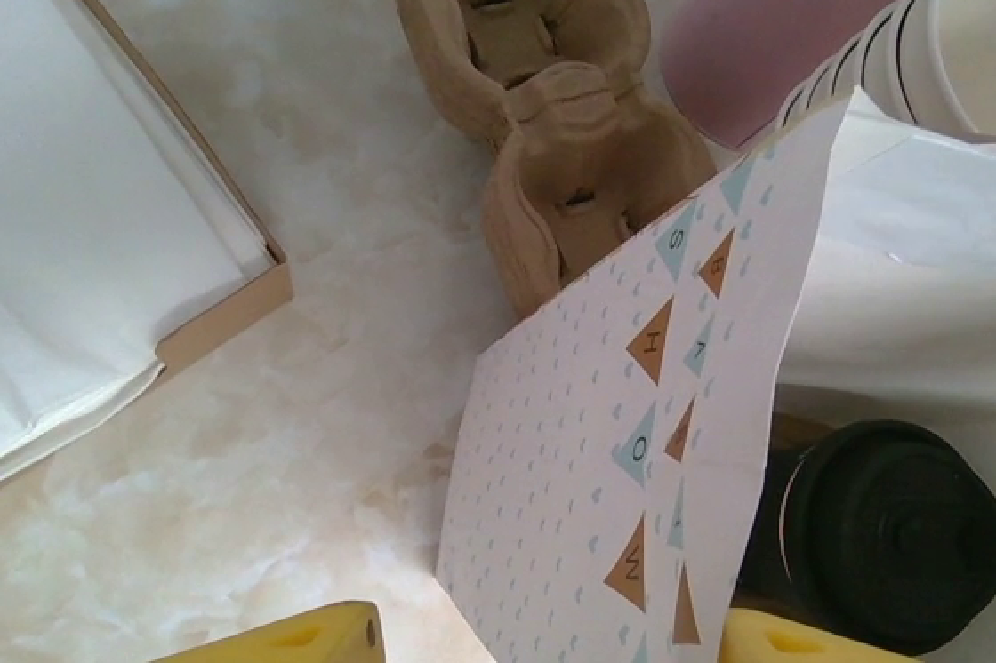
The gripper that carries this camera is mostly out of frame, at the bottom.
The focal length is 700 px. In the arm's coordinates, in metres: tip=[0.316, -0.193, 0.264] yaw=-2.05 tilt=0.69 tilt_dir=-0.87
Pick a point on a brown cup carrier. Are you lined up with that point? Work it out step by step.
Brown cup carrier: pixel (529, 41)
Where the gripper would land if it went straight down: (380, 546)
Error right in the image ≈ 0.057 m
Error up in the image ≈ 0.247 m
Image right, in the arm's axes = (cos(yaw), sin(yaw)) = (cos(-2.05), sin(-2.05)) = (-0.461, -0.887)
Image up, in the arm's axes = (-sin(yaw), cos(yaw)) = (0.887, -0.461)
Move = error right × image right + error up × image up = 0.057 × (-0.461, -0.887) + 0.247 × (0.887, -0.461) = (0.193, -0.164) m
New position = tip + move = (0.316, -0.193) + (0.193, -0.164) = (0.509, -0.357) m
Distance to move = √(0.193² + (-0.164)²) = 0.253 m
Lined up (within 0.02 m)? 0.253 ≥ 0.02, so no
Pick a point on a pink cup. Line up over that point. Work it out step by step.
Pink cup: pixel (767, 15)
Where the gripper would land if it went straight down: (380, 546)
Error right in the image ≈ 0.158 m
Error up in the image ≈ 0.248 m
Image right, in the arm's axes = (cos(yaw), sin(yaw)) = (cos(-2.05), sin(-2.05)) = (-0.461, -0.887)
Image up, in the arm's axes = (-sin(yaw), cos(yaw)) = (0.887, -0.461)
Move = error right × image right + error up × image up = 0.158 × (-0.461, -0.887) + 0.248 × (0.887, -0.461) = (0.147, -0.254) m
New position = tip + move = (0.316, -0.193) + (0.147, -0.254) = (0.463, -0.447) m
Distance to move = √(0.147² + (-0.254)²) = 0.293 m
Lined up before moving (within 0.02 m)? 0.293 ≥ 0.02, so no
